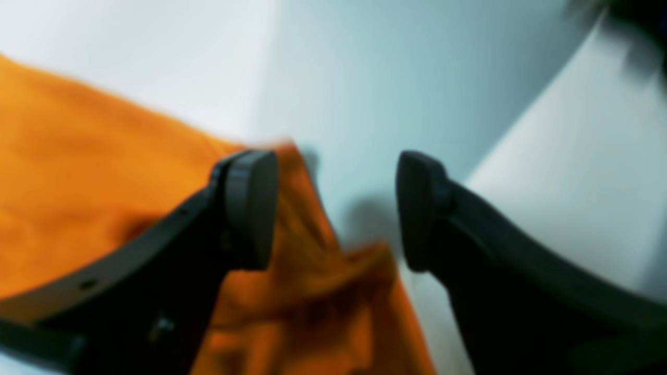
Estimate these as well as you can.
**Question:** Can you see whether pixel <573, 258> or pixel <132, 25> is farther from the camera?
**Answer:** Pixel <132, 25>

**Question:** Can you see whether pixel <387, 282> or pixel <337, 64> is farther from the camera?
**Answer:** Pixel <337, 64>

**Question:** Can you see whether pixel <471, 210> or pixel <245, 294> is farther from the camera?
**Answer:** Pixel <245, 294>

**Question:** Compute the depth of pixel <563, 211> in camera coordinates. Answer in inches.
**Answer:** ~6.2 in

